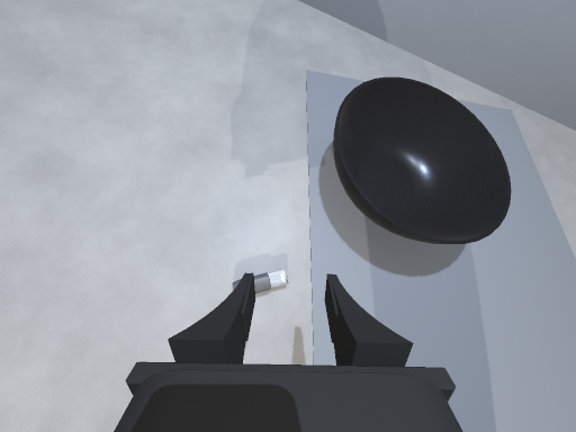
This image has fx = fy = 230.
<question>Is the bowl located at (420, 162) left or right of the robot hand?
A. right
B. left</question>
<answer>A</answer>
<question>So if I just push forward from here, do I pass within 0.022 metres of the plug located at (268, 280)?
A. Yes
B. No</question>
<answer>B</answer>
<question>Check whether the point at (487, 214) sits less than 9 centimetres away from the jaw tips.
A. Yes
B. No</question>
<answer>B</answer>
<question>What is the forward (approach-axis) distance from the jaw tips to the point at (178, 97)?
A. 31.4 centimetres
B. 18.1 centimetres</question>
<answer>B</answer>
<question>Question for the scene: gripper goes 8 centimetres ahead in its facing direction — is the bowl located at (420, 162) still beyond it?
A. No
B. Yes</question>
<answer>B</answer>
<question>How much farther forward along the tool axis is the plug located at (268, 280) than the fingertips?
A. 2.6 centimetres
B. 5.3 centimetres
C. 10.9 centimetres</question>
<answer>B</answer>
